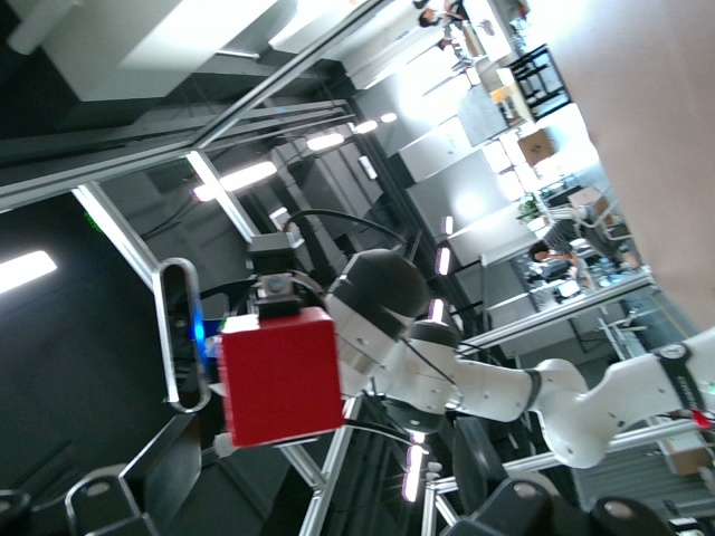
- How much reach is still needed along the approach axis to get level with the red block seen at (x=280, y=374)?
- Looks like 13.6 centimetres.
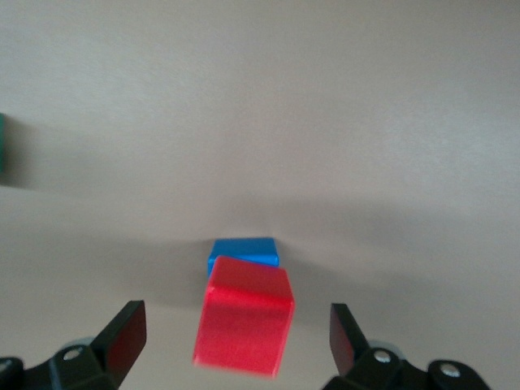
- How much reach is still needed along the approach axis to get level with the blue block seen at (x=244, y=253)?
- Looks like 6.5 centimetres.
